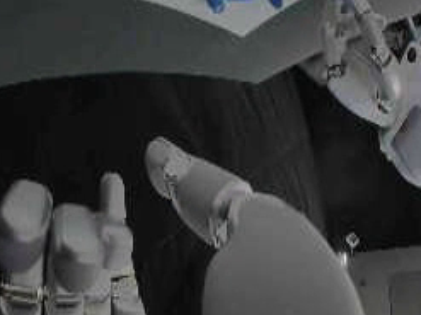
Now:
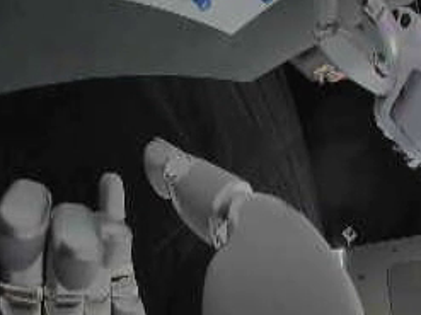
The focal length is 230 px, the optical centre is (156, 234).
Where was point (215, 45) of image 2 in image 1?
[227, 46]
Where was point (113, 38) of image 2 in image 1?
[128, 36]
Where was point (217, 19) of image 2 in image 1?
[230, 21]
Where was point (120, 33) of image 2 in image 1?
[135, 31]
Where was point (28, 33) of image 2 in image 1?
[47, 27]
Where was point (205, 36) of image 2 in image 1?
[217, 37]
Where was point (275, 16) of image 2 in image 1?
[285, 21]
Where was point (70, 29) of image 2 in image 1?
[88, 26]
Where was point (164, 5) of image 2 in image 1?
[179, 7]
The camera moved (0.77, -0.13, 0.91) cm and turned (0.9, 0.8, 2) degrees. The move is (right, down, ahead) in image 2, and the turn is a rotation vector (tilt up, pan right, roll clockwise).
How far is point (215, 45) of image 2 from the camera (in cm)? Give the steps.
In image 1: (227, 46)
Lens distortion: too large to triangulate
Depth by eye ≈ 37.1 cm
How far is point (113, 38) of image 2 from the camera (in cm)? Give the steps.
In image 1: (128, 36)
Lens distortion: too large to triangulate
Depth by eye ≈ 24.3 cm
